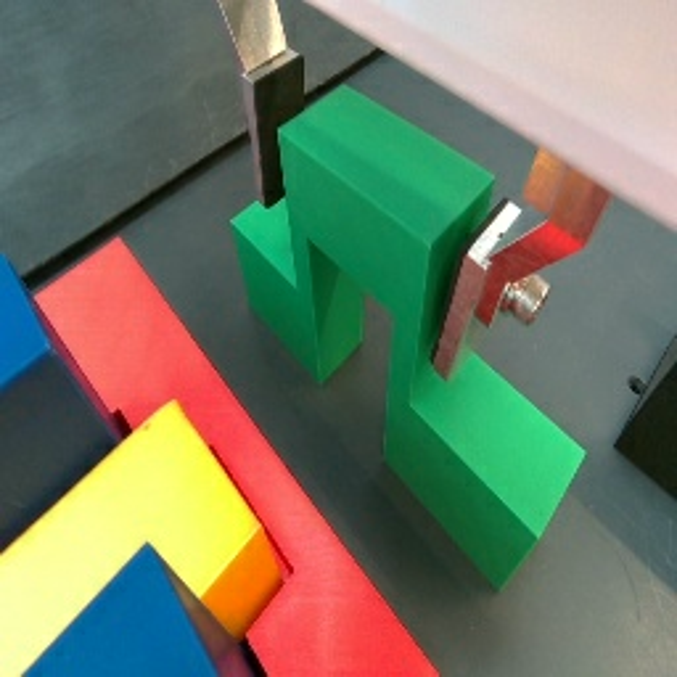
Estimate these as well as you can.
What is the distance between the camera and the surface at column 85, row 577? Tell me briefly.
I'd say 86 mm.
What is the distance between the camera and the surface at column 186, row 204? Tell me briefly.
I'd say 280 mm.
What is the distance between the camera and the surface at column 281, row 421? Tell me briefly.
I'd say 196 mm.
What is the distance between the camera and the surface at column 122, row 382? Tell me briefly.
I'd say 144 mm.
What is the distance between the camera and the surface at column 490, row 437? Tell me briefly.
I'd say 138 mm.
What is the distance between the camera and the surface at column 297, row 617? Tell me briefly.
I'd say 106 mm.
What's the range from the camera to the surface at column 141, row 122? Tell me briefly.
It's roughly 269 mm from the lens.
